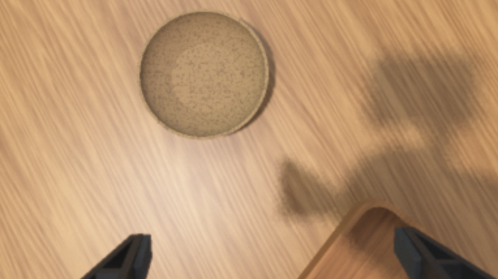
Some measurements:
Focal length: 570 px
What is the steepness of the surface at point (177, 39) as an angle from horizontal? Roughly 41 deg.
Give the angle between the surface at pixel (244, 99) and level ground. Roughly 40 deg.
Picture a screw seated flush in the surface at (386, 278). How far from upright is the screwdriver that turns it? Roughly 0 deg.
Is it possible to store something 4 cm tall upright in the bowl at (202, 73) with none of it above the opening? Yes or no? No.
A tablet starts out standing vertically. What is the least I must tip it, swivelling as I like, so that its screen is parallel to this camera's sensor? Roughly 87 deg.
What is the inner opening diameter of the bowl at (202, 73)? Roughly 8 cm.
